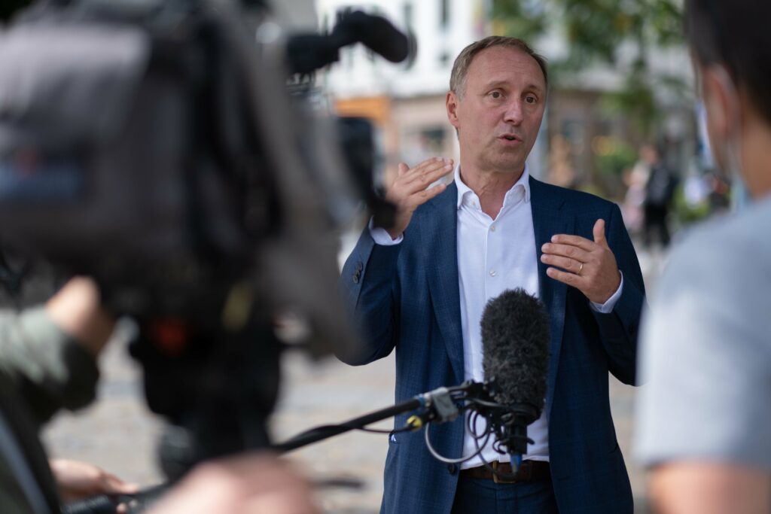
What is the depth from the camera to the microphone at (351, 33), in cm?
202.0
